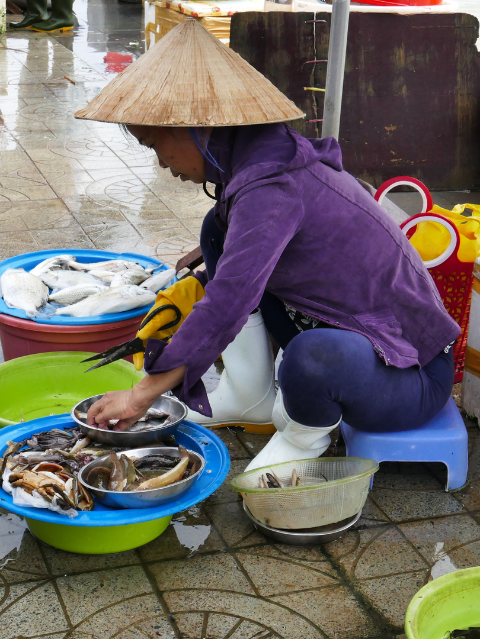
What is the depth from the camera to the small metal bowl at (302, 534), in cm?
270.7
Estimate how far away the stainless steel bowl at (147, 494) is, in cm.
245.3
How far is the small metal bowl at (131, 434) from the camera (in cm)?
275.6
